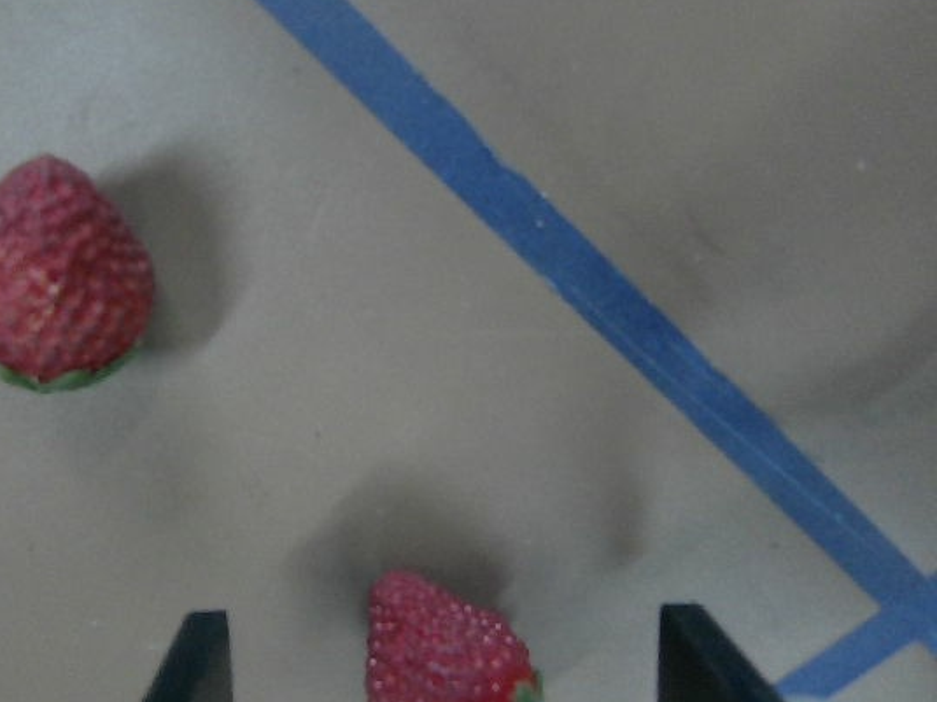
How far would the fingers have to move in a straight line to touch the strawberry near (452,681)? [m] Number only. 0.020
